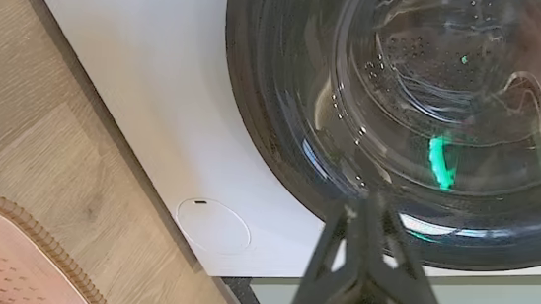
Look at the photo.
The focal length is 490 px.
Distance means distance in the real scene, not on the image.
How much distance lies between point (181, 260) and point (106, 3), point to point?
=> 40.8 centimeters.
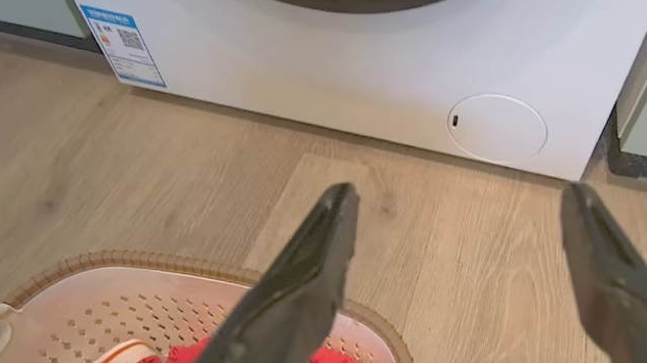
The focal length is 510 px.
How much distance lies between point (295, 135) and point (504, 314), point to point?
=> 33.9 centimeters.
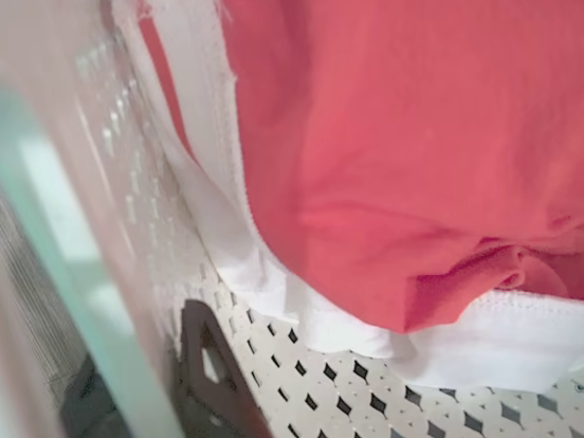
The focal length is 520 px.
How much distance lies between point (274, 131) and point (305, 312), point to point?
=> 6.5 centimeters.
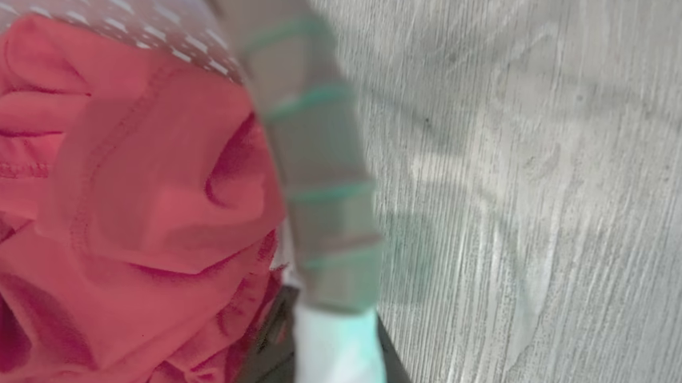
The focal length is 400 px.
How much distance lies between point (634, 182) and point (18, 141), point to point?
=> 27.3 centimeters.
